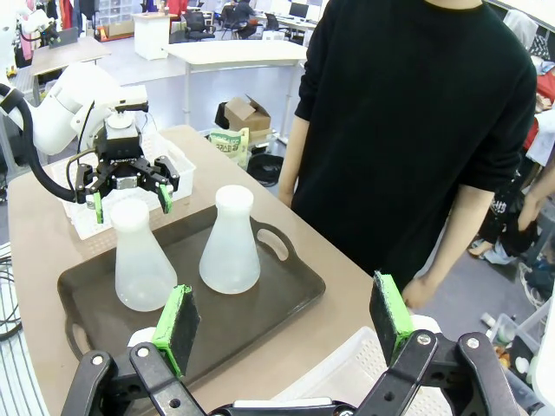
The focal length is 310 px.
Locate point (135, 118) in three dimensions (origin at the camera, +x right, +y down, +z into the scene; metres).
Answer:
(-0.208, -0.142, 0.409)

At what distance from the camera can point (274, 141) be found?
2.829 m

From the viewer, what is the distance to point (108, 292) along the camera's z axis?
463 millimetres

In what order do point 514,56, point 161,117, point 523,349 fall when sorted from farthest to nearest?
point 161,117 > point 523,349 > point 514,56

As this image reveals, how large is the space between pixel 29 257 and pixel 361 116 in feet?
2.245

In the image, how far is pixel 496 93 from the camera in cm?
35.9

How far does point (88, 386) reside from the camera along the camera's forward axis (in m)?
0.071

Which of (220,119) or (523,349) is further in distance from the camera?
(220,119)

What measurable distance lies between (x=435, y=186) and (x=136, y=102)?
19.00 inches

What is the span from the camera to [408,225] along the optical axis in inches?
21.57

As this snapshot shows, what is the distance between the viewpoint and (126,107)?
37.8 cm

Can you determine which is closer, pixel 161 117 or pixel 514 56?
pixel 514 56

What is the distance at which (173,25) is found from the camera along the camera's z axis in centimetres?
490.7

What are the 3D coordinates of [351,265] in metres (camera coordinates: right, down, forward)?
(0.142, 0.097, 0.594)

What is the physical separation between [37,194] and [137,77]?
4.089 m

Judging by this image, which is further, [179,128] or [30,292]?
[179,128]

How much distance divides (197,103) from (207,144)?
2.802 m

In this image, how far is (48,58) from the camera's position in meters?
1.632

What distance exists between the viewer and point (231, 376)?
40.0 centimetres

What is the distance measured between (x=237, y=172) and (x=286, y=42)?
2180mm

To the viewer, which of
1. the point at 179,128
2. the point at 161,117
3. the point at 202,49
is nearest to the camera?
the point at 179,128

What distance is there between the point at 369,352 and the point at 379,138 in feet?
1.126

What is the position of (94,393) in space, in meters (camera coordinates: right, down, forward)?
(-0.053, 0.052, 0.070)
